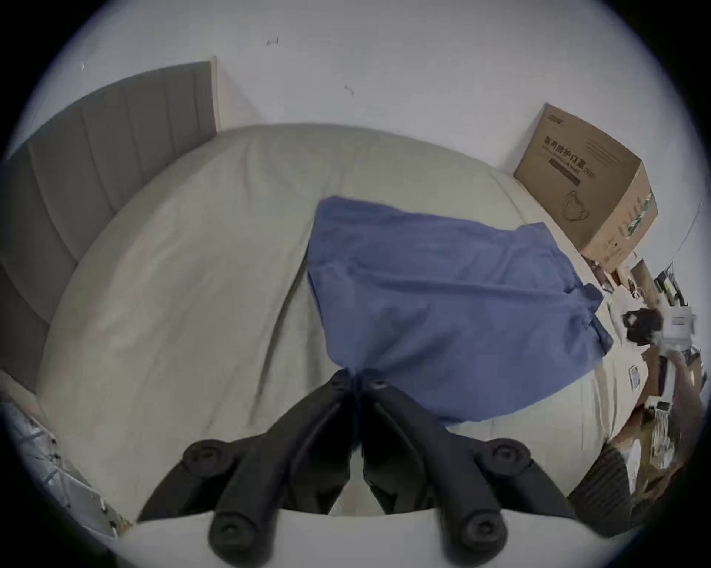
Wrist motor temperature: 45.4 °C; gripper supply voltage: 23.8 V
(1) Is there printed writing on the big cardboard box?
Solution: Yes, there is
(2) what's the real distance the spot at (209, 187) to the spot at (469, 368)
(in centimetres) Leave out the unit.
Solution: 52.4
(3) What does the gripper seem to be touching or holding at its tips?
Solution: A blue cloth
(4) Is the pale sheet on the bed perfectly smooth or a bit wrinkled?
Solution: A bit wrinkled
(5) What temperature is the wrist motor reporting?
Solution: The wrist motor is reporting 45.4 °C.
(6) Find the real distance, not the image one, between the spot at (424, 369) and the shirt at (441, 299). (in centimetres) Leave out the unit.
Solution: 9.6
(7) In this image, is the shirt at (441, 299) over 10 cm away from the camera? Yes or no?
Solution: Yes
